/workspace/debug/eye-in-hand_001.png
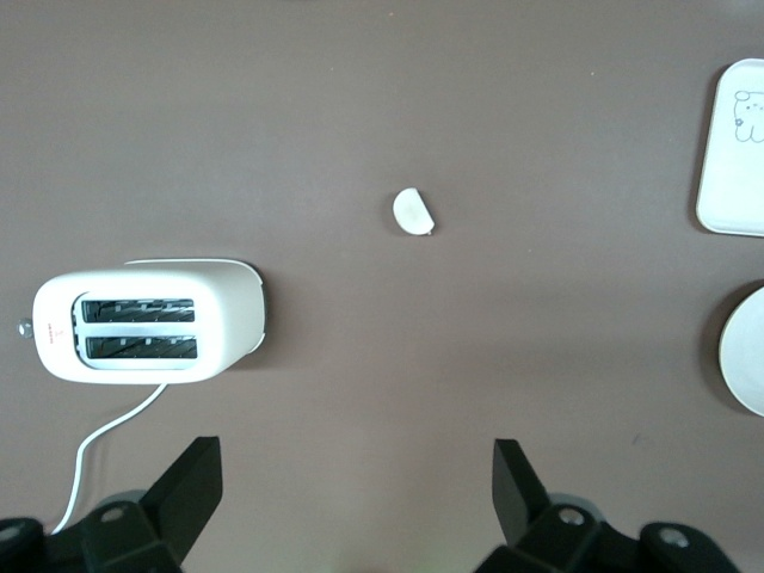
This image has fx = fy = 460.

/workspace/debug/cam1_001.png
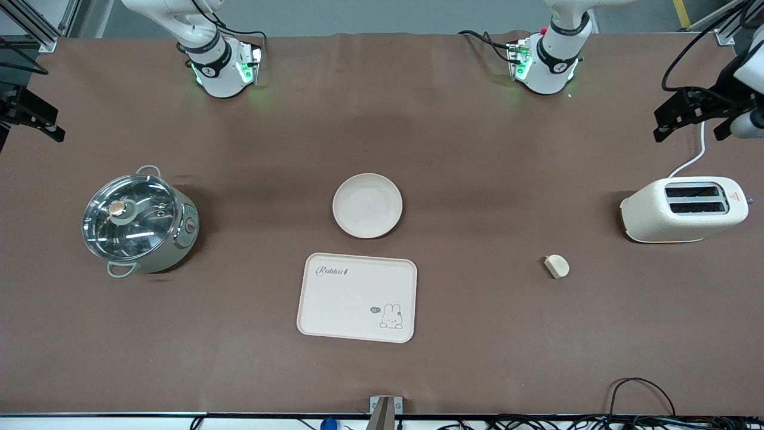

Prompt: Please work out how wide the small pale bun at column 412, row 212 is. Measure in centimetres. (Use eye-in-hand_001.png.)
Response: approx. 4.4 cm

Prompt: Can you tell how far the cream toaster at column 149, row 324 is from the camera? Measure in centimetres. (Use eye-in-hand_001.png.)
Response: approx. 53.2 cm

